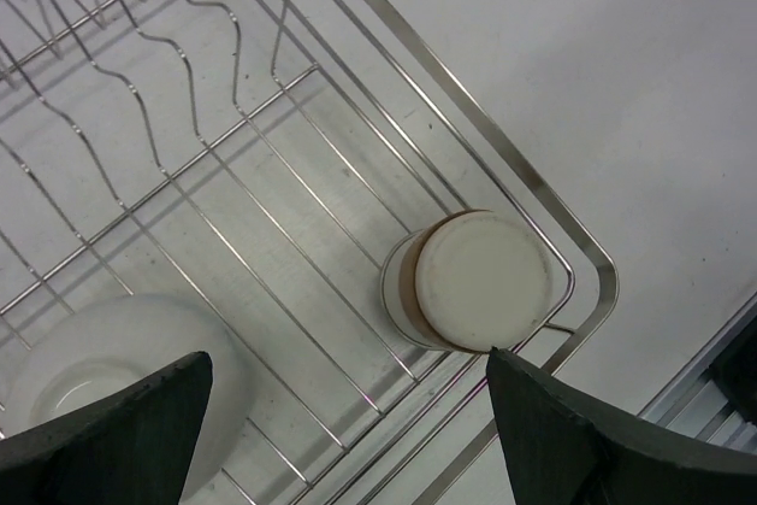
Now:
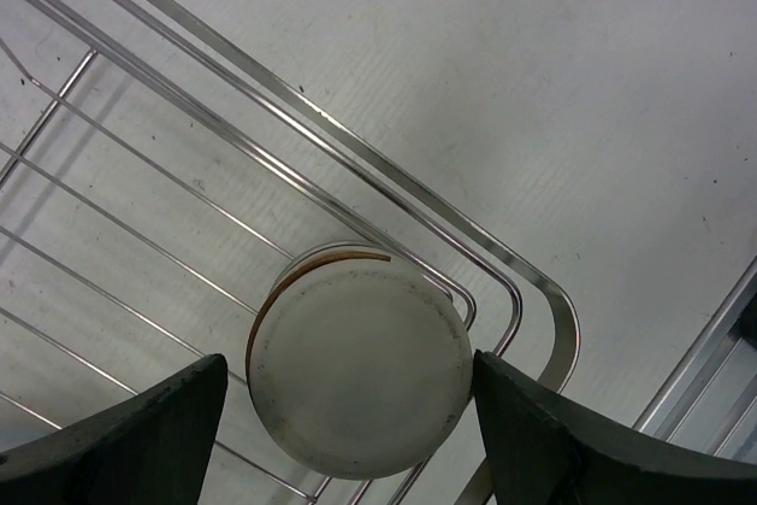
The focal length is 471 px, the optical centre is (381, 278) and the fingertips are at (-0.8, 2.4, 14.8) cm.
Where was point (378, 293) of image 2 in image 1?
[496, 230]
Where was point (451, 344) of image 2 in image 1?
[540, 272]
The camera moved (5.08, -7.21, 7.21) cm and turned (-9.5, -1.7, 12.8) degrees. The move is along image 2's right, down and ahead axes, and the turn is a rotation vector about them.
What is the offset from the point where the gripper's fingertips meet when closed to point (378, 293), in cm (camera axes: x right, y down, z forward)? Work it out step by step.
Same point in image 1: (496, 230)
Lens distortion: small
Corrected for the turn = (496, 230) rotated by (9.5, 1.7, -12.8) degrees = (492, 122)
Shift in y = 122 - 293 = -171 px
Pixels from centre = 122 - 278 = -156 px
Depth = (focal length × move down - pixels from centre × move ahead) / shift = (471 × (-7.21) - (-156) × 7.21) / (-171) = (-3395.91 - (-1124.76)) / (-171) = -2271.15 / (-171) = 13.3 cm
Right of the camera = (x - centre x) × depth / focal length = (378 - 381) × 13.3 / 471 = -0.1 cm
Down from the camera = (y - centre y) × depth / focal length = (293 - 278) × 13.3 / 471 = 0.4 cm
From the fingertips = (right, down, depth) - fingertips = (-0.1, 0.4, 13.3) - (-0.8, 2.4, 14.8) = (0.7, -2.0, -1.5) cm
Between the fingers? no
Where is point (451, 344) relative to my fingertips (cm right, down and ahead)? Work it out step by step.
Same point in image 1: (540, 272)
Lens distortion: small
Corrected for the turn = (540, 272) rotated by (9.5, 1.7, -12.8) degrees = (545, 155)
Shift in y = 155 - 344 = -189 px
Pixels from centre = 155 - 278 = -123 px
Depth = (focal length × move down - pixels from centre × move ahead) / shift = (471 × (-7.21) - (-123) × 7.21) / (-189) = (-3395.91 - (-886.83)) / (-189) = -2509.08 / (-189) = 13.3 cm
Right of the camera = (x - centre x) × depth / focal length = (451 - 381) × 13.3 / 471 = 2.0 cm
Down from the camera = (y - centre y) × depth / focal length = (344 - 278) × 13.3 / 471 = 1.9 cm
From the fingertips = (right, down, depth) - fingertips = (2.0, 1.9, 13.3) - (-0.8, 2.4, 14.8) = (2.8, -0.5, -1.5) cm
Between the fingers? maybe
